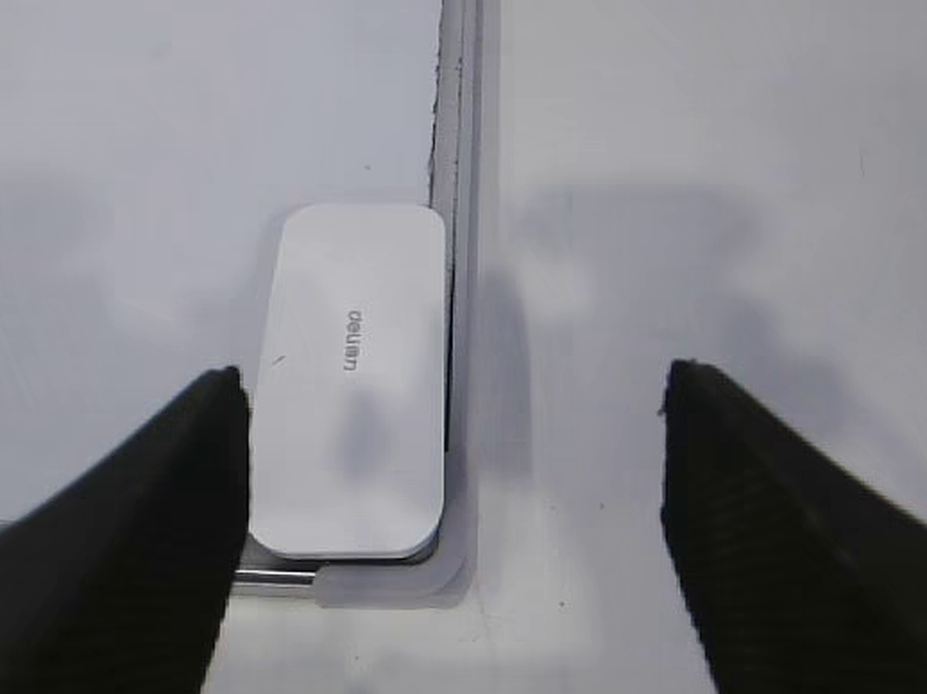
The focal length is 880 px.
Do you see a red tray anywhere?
no
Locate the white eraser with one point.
(x=353, y=380)
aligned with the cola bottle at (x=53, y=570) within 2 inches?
This photo doesn't show any cola bottle.
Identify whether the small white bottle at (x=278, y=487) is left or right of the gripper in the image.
I don't see a small white bottle.
